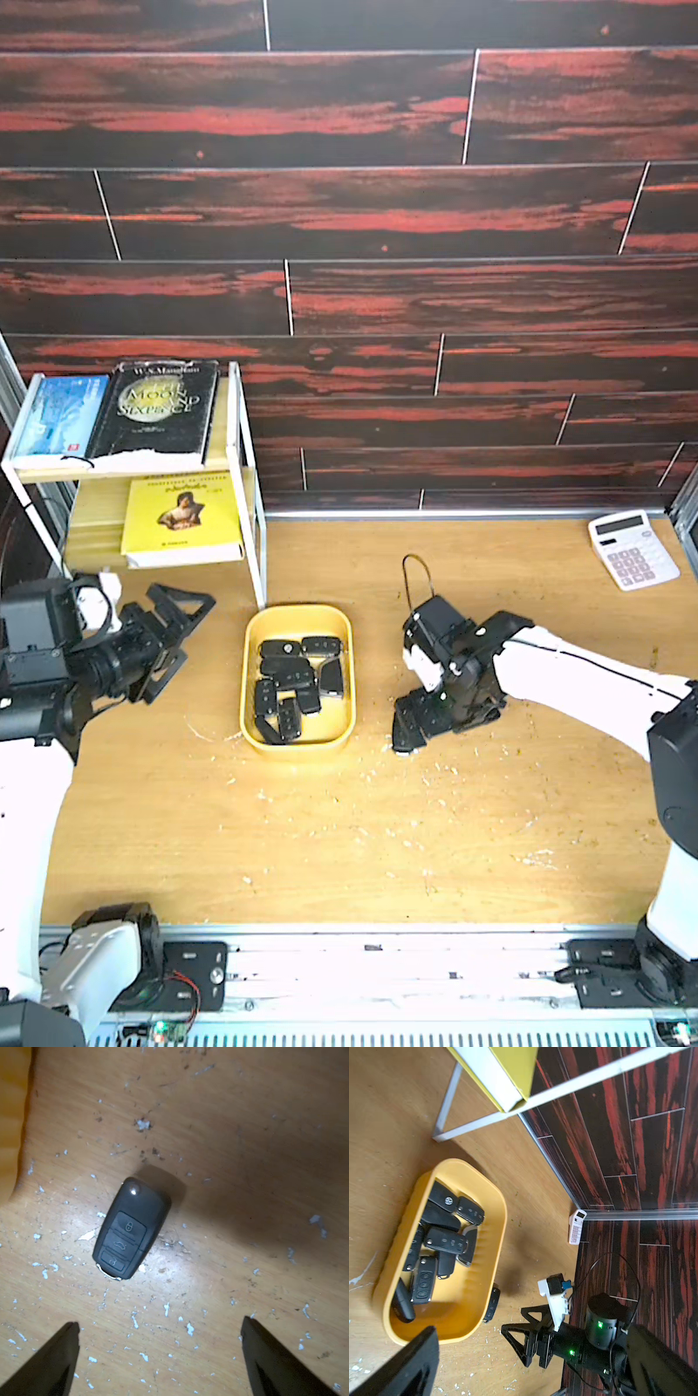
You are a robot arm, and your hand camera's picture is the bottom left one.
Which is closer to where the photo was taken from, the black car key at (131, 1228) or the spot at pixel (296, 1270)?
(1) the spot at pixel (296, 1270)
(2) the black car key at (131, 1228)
2
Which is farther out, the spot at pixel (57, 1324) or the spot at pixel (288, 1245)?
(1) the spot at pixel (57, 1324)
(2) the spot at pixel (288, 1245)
1
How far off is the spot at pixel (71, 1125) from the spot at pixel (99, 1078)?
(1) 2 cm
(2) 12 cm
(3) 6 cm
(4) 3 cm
4
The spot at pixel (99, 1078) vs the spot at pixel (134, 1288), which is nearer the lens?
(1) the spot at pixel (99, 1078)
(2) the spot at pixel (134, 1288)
1
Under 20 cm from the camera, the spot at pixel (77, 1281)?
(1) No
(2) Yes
2
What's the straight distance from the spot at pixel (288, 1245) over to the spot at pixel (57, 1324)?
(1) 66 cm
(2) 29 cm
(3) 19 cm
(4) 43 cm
3
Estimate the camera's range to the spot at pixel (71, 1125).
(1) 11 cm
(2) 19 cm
1
